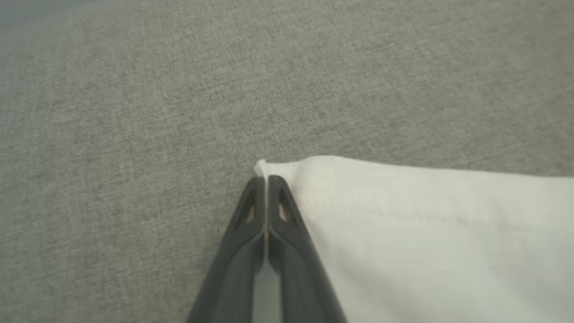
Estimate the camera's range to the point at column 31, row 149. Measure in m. Close to 0.098 metres.
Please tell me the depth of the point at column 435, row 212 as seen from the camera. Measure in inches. Roughly 3.8 inches.
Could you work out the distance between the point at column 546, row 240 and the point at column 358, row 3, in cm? They're about 11.5 centimetres apart.
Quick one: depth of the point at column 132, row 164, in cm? 9.8 centimetres, roughly.
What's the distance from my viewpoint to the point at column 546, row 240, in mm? It's 94 millimetres away.
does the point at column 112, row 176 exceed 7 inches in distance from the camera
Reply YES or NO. NO.
